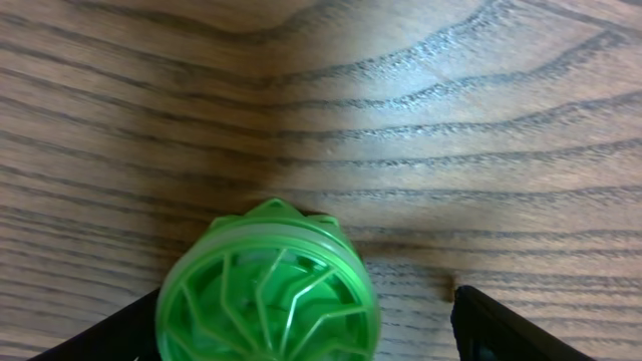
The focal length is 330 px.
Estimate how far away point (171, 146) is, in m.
0.086
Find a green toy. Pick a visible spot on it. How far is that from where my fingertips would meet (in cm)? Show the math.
Where the fingertips would meet: pixel (319, 296), depth ≈ 9.5 cm
Green toy: pixel (268, 297), depth ≈ 7.3 cm
Forward = object depth − fingertip depth = 7.3 − 9.5 = -2.2 cm
Right of the fingertips ≈ -1.1 cm
Down from the fingertips ≈ -0.8 cm
Straight-line distance = √(forward² + right² + down²) = √((-2.2)² + (-1.1)² + (-0.8)²) = 2.6 cm
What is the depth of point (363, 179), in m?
0.090
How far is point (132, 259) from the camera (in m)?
0.094
